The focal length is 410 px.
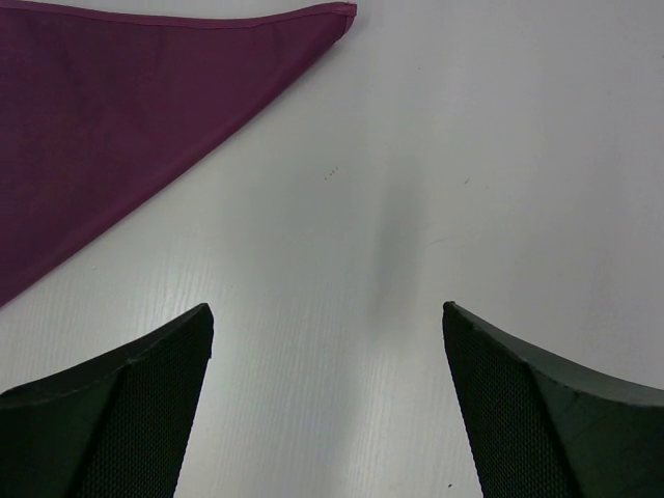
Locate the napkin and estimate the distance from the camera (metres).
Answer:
(104, 104), 0.320 metres

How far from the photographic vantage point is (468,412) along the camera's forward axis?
115 mm

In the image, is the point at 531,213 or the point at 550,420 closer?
the point at 550,420

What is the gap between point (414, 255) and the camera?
0.31 metres

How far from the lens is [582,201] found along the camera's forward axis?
31.4 centimetres

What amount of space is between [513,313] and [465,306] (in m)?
0.04

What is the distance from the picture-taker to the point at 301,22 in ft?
1.02

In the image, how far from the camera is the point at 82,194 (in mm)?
315

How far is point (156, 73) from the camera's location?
321 mm

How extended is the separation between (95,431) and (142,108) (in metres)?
0.30

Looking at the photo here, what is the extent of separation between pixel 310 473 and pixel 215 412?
85mm

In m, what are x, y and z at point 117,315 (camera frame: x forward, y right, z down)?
(0.309, -0.163, 0.051)

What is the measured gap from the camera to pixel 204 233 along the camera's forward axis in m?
0.31

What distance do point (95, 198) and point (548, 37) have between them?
38.2cm

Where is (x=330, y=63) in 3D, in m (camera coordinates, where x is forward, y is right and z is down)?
(0.322, 0.000, -0.149)

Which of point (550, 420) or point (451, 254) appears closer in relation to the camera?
point (550, 420)

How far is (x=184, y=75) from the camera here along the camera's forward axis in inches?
12.59
